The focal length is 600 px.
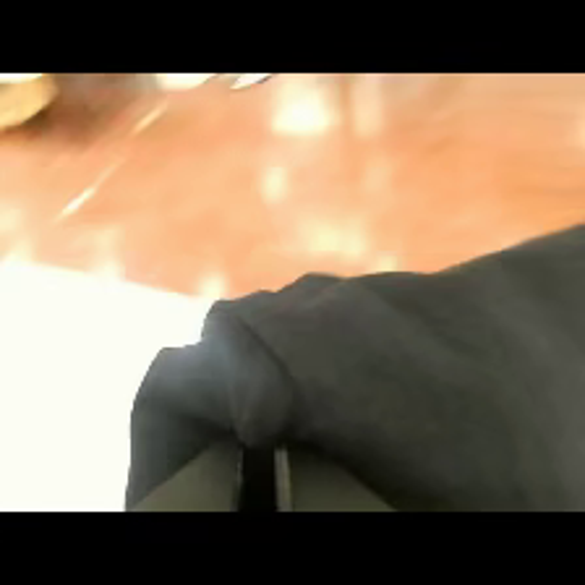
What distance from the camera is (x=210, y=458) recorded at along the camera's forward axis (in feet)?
0.537

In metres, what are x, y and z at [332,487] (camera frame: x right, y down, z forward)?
(0.020, 0.041, 0.151)

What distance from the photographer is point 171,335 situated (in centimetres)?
85.9

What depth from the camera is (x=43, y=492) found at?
73.6 cm

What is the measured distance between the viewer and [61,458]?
761 mm

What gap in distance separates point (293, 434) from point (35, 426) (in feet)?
2.270

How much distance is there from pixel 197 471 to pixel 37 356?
30.68 inches

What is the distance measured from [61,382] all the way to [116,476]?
0.184 metres

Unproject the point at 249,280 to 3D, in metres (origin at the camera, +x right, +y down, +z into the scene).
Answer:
(-0.007, -0.067, 0.900)

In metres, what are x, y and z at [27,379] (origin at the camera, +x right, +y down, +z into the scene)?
(-0.324, 0.079, 0.857)

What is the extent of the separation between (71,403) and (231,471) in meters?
0.697

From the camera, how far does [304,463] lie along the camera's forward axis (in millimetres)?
159

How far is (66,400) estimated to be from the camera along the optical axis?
0.818 m

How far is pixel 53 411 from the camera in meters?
0.811

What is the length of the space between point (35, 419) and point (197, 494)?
72.7cm

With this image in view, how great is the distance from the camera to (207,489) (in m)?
0.149

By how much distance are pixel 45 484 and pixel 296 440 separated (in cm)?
63.7

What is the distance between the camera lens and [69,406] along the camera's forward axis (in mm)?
811
